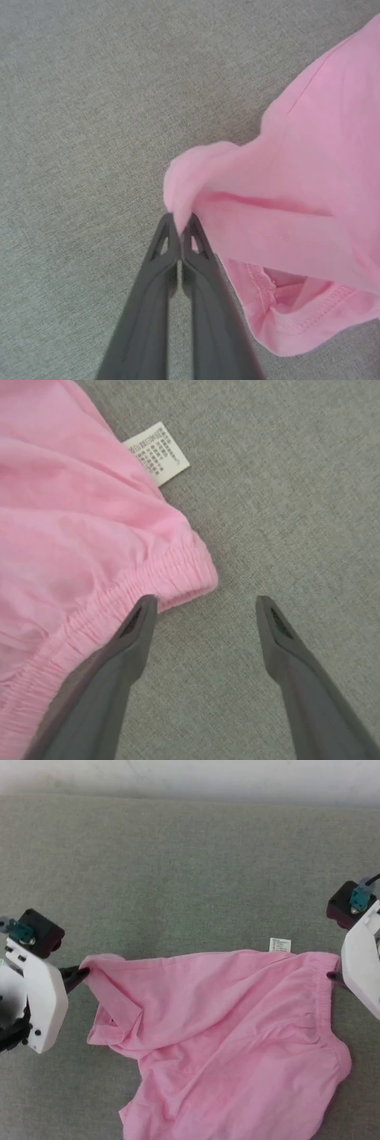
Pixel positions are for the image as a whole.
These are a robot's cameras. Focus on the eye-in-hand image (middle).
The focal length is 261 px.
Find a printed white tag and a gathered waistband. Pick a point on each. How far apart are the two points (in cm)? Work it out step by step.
Printed white tag: at (157, 454), depth ≈ 13.2 cm
Gathered waistband: at (181, 572), depth ≈ 11.6 cm
Difference across the image ≈ 6.1 cm
Depth difference = 13.2 - 11.6 = 1.6 cm
Distance = √(difference across the image² + depth difference²) = √(6.1² + 1.6²) = 6.3 cm
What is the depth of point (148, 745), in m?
0.144
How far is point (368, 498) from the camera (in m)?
0.154
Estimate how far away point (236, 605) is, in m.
0.141
